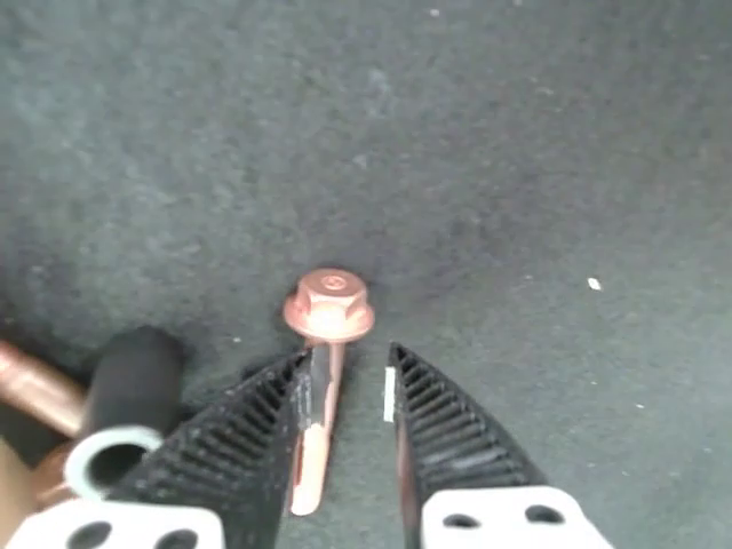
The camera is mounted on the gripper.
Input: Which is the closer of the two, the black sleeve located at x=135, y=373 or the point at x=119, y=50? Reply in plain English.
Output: Checking the black sleeve located at x=135, y=373 against the point at x=119, y=50, the one with less depth is the point at x=119, y=50.
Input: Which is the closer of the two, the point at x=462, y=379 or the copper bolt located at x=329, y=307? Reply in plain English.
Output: Checking the point at x=462, y=379 against the copper bolt located at x=329, y=307, the one with less depth is the copper bolt located at x=329, y=307.
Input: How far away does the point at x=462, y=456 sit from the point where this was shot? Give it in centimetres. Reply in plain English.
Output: From the lens, the point at x=462, y=456 is about 8.7 centimetres away.
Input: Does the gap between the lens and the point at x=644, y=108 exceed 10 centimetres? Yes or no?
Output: yes
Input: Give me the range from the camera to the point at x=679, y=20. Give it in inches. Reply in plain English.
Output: Along the camera's viewing axis, the point at x=679, y=20 is 4.7 inches out.
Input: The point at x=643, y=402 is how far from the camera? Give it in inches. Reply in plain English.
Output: The estimated depth of the point at x=643, y=402 from the camera is 7.1 inches.
